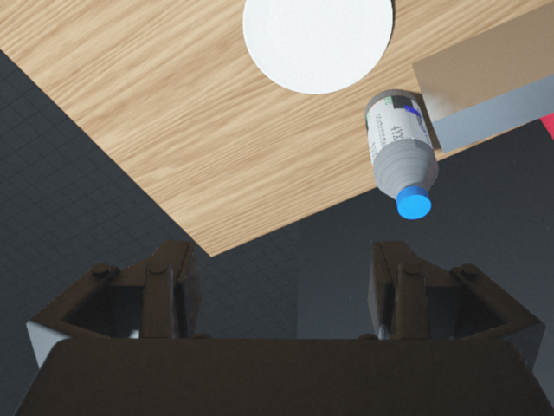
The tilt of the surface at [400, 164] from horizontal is 60 deg.
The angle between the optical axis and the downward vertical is 42 deg.
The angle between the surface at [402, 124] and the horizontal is 90 deg.
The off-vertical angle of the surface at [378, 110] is 0 deg.
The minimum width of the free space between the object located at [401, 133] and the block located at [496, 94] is 1.0cm.
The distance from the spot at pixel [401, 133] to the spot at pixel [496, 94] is 9.6cm.
